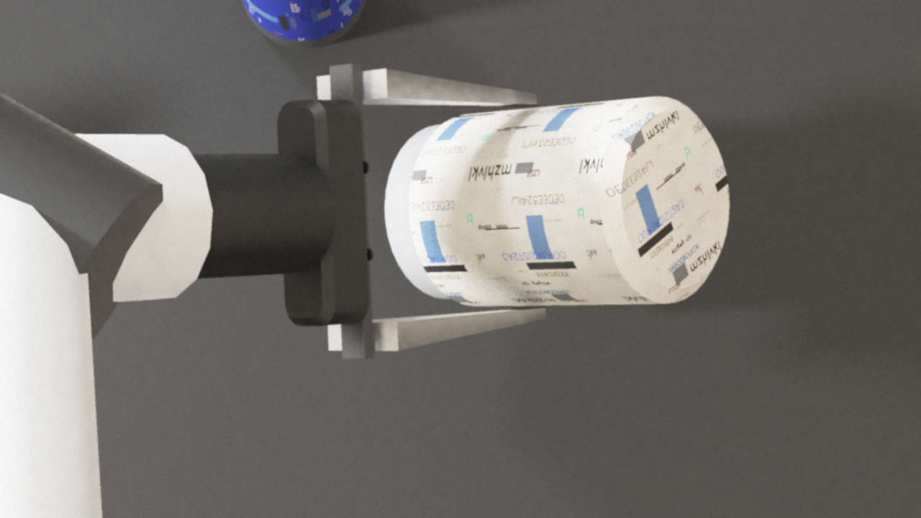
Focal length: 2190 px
i need the depth for the spot at pixel column 198, row 121
Measure in centimeters. Return JSON.
Answer: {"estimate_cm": 108.3}
Which one is closer up, the spot at pixel column 272, row 280 or the jar at column 560, row 205? Return JSON.
Answer: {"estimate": "jar at column 560, row 205"}
Which of the spot at pixel column 94, row 181 and the spot at pixel column 642, row 311 is at the greater distance from the camera? Return JSON.
Answer: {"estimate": "spot at pixel column 642, row 311"}
Give me the direct distance from the spot at pixel column 642, row 311 to the jar at column 560, row 205. Measure in centimeters. Return JSON.
Answer: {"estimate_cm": 18.7}
